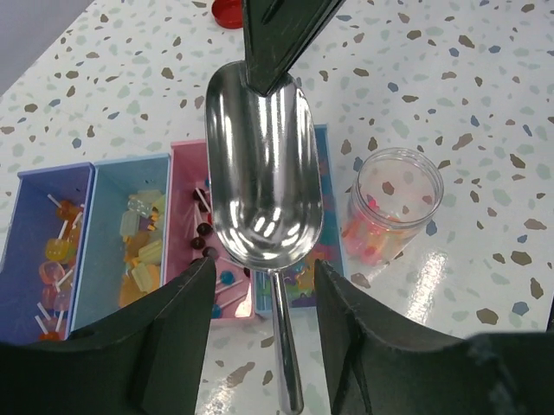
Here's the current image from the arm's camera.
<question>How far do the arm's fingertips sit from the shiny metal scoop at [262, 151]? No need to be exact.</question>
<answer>65 millimeters</answer>
